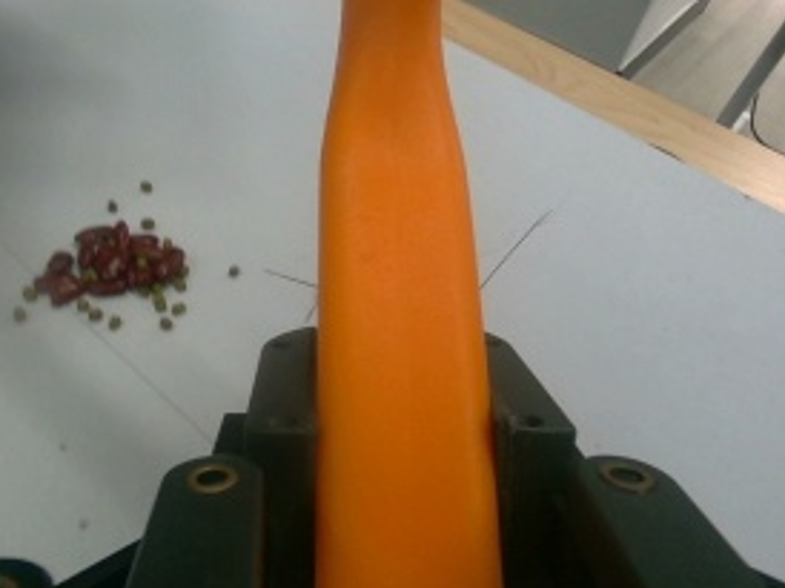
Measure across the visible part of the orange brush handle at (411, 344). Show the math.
True size: about 2.3 cm
Opposite edges: (318, 347), (481, 342)
Apparent size = sqrt((481 - 318)^2 + (347 - 342)^2) = 163 px
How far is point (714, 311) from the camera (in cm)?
27.8
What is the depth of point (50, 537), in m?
0.19
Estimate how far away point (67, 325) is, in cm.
23.8
